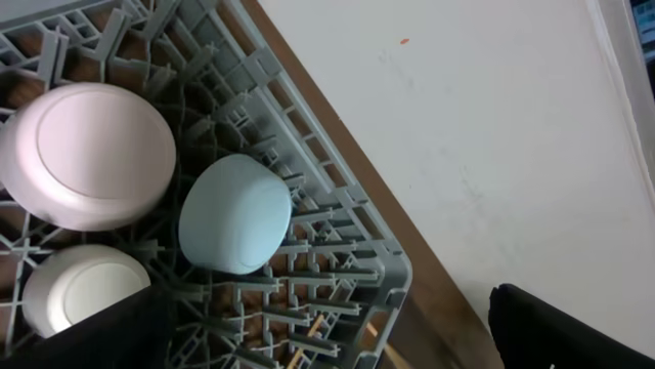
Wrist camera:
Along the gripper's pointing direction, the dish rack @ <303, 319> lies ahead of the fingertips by seven inches.
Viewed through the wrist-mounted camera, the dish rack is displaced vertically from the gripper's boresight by eight inches down.
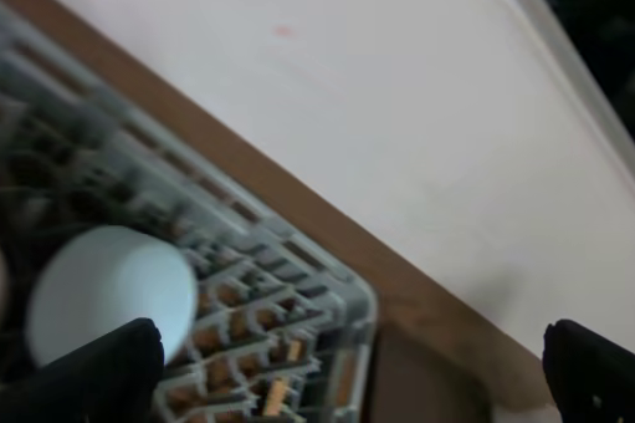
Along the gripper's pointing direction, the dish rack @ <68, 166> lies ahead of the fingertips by eleven inches.
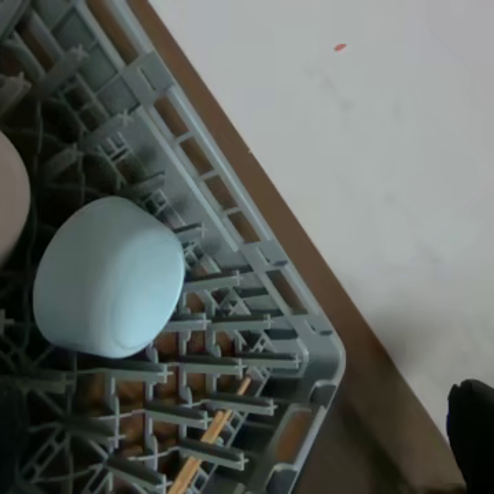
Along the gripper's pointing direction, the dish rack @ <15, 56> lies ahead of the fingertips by thirteen inches.
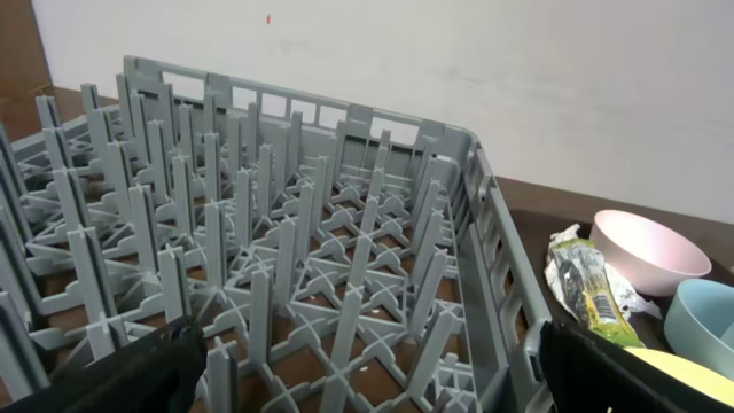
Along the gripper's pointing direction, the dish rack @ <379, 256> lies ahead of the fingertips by nine inches.
